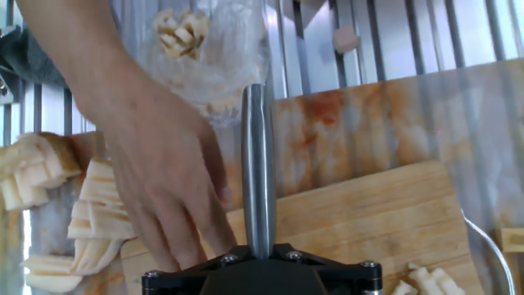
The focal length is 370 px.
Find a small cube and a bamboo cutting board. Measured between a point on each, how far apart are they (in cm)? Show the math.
Small cube: at (345, 36), depth ≈ 39.1 cm
Bamboo cutting board: at (382, 217), depth ≈ 36.0 cm
Offset in the image plane ≈ 18.8 cm
Depth offset = 39.1 − 36.0 = 3.1 cm
Total distance = √(offset in the image plane² + depth offset²) = √(18.8² + 3.1²) = 19.1 cm
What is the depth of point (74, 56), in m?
0.242
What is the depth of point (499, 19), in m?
0.391
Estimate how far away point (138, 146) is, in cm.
23.6
